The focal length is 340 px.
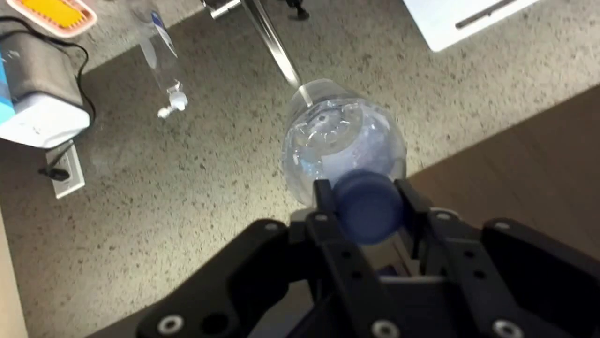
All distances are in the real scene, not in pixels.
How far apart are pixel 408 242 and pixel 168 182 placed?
3.821ft

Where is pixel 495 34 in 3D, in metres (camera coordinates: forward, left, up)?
(1.158, -0.652, 0.456)

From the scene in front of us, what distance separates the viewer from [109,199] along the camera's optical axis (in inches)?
47.72

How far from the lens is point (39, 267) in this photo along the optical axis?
1226 millimetres

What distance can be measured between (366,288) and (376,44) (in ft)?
4.039

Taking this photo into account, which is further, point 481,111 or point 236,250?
point 481,111

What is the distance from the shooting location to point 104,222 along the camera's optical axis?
3.962 ft

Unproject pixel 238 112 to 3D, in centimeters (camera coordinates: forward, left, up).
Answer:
(118.8, 21.7, 19.8)

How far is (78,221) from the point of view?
122.1cm

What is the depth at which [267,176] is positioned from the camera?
1153 mm

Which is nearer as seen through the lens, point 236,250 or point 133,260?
point 236,250

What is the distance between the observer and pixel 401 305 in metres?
0.087

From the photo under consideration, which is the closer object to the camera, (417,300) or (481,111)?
(417,300)

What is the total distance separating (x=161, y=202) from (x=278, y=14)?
78.3 centimetres

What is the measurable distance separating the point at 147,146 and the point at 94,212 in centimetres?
30.1

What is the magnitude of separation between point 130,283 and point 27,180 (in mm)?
548

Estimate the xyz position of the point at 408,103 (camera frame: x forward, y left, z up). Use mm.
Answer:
(1172, -362, 224)

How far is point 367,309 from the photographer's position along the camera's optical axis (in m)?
0.075

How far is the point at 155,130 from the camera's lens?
3.969 ft

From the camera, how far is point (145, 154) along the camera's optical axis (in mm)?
1208

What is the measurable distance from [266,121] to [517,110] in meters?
0.831
